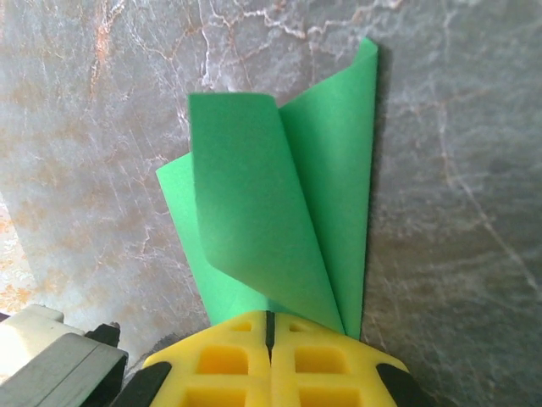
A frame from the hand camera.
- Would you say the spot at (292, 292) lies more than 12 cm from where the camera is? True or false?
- false
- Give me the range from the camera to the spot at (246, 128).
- 6.3 cm
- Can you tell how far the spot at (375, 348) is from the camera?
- 7.1 cm
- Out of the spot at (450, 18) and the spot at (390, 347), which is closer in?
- the spot at (450, 18)
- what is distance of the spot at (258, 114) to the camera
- 6.3 cm
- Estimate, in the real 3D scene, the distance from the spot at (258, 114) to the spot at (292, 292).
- 3.8 cm
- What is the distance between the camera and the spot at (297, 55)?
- 6.2 cm
